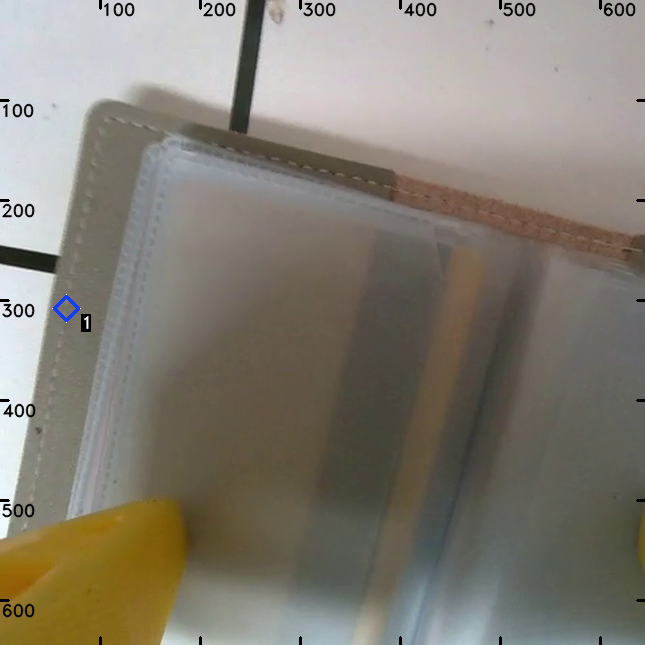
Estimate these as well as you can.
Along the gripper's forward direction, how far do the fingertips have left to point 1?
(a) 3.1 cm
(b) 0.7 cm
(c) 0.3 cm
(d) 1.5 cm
a
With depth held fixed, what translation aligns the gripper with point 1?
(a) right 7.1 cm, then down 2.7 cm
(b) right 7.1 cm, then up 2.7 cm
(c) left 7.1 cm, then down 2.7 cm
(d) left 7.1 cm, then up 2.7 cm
d
